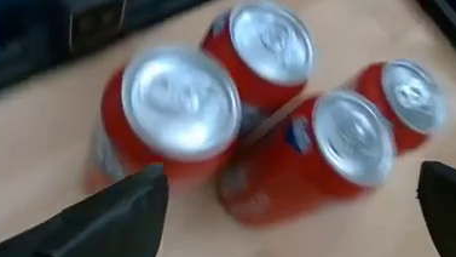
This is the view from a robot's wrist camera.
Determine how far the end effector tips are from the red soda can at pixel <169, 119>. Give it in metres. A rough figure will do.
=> 0.07 meters
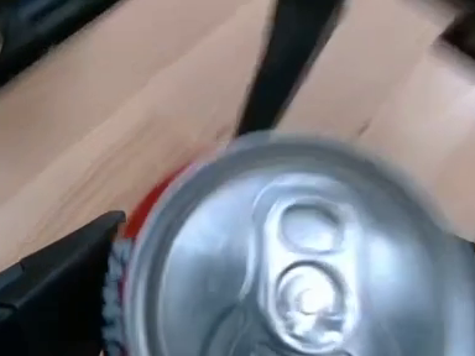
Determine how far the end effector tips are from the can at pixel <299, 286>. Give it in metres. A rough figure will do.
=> 0.04 meters
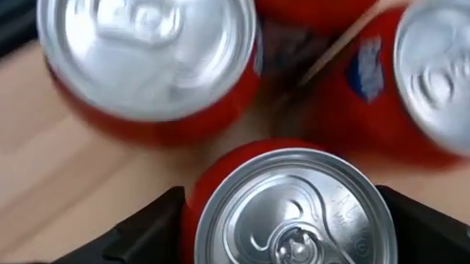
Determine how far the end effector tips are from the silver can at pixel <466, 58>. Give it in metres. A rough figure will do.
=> 0.08 meters
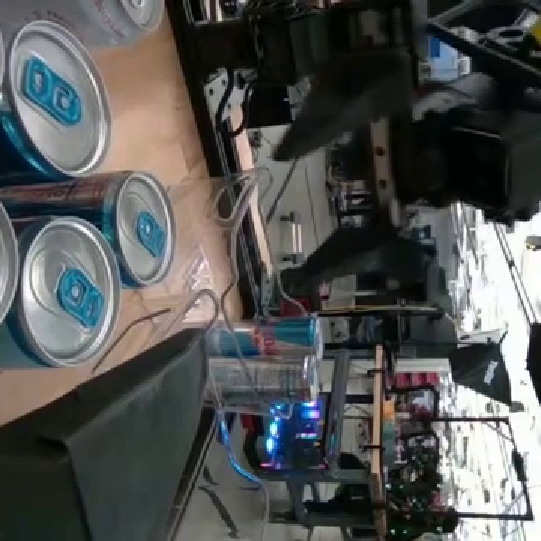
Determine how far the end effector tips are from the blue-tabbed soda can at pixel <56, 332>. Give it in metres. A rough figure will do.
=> 0.11 meters
